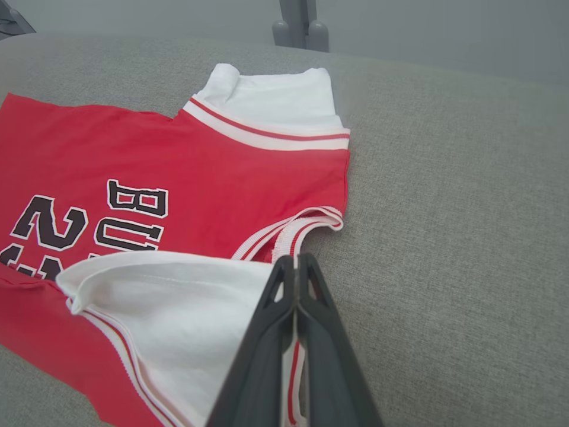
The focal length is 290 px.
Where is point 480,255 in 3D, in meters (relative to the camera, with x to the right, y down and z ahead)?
(0.127, 0.027, 0.183)

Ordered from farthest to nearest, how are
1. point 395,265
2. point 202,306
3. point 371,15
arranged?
point 371,15 > point 395,265 > point 202,306

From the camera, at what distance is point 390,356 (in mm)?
162

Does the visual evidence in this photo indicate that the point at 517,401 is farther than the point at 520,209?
No

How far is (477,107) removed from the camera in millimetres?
255

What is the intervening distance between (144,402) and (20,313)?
12.7cm

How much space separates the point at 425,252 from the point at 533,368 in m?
0.086

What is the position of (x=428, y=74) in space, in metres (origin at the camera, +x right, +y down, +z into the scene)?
(0.142, -0.137, 0.294)

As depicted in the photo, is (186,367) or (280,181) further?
(280,181)

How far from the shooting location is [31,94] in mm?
366

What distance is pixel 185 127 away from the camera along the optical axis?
0.855 feet

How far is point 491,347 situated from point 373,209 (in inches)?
4.31

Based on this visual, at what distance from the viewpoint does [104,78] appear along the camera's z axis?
0.355 metres

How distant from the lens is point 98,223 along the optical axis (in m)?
0.233

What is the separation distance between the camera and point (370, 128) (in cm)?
25.1

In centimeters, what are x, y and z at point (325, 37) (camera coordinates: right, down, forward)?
(7.8, -33.7, 58.3)

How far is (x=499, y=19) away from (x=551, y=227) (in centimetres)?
40.6

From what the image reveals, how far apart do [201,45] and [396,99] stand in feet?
0.829

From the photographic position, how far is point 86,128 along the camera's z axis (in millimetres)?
294

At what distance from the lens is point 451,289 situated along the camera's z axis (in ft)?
0.574

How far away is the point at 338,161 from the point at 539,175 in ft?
0.484

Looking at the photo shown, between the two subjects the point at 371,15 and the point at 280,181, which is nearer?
the point at 280,181

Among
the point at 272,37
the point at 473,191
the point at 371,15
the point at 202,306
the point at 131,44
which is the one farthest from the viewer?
the point at 272,37
